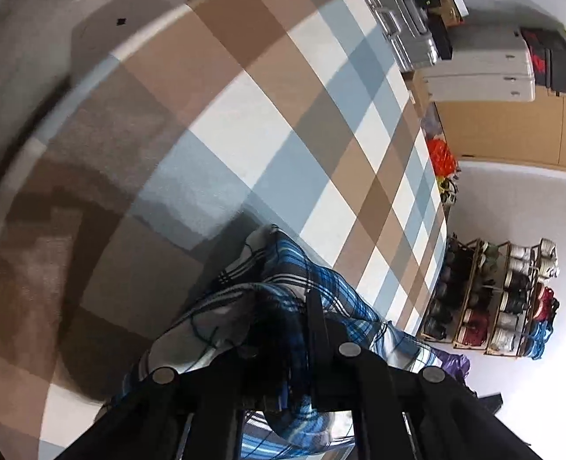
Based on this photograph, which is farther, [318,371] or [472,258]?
[472,258]

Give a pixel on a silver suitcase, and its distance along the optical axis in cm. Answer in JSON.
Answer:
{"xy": [397, 23], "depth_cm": 67.5}

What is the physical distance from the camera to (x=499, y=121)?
127.3 cm

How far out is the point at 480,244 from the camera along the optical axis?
130.9 centimetres

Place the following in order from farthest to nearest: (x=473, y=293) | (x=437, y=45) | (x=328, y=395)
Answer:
(x=473, y=293) > (x=437, y=45) > (x=328, y=395)

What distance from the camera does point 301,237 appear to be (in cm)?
21.4

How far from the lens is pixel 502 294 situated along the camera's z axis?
41.10 inches

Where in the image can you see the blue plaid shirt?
(322,282)

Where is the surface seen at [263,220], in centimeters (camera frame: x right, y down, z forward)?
(-1.3, -0.7, 18.7)

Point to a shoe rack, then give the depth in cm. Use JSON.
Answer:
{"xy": [502, 304], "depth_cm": 101.6}

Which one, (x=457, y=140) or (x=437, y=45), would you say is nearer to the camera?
(x=437, y=45)

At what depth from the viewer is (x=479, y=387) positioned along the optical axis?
107.6cm

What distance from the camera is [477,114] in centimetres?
135.7

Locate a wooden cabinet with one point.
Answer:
(560, 129)

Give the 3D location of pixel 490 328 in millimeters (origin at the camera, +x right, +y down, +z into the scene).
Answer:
(1103, 528, 1055)

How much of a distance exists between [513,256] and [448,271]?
1.404 feet

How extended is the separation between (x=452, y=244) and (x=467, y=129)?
865 millimetres

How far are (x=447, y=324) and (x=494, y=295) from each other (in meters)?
0.324

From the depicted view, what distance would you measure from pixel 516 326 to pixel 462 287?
0.432 m

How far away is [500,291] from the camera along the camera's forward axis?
1.082 meters

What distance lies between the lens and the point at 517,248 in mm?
1080

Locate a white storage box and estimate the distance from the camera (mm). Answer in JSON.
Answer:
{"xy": [480, 67], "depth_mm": 794}

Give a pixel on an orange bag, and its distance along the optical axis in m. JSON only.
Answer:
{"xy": [441, 155], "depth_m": 1.507}
